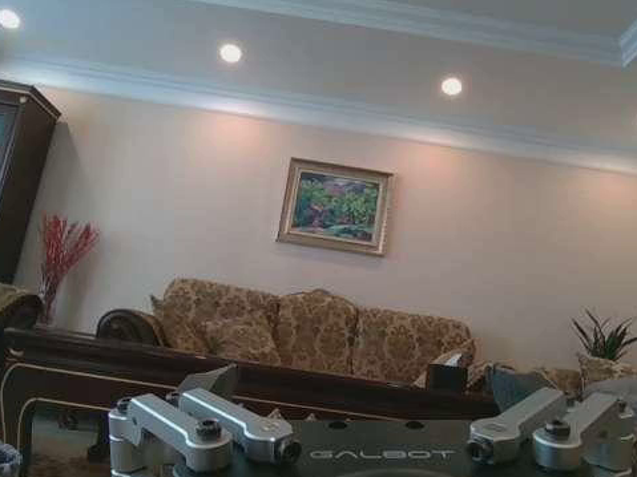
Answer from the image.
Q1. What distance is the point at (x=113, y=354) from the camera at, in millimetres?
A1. 1507 millimetres.

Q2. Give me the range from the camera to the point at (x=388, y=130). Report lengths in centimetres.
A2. 384.4 centimetres.

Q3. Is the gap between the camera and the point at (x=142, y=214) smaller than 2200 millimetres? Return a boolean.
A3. False

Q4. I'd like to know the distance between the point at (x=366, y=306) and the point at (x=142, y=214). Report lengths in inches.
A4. 66.1 inches.

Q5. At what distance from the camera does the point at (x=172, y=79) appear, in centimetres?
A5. 388.9 centimetres.

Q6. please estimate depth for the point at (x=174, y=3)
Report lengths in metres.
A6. 3.059 metres.

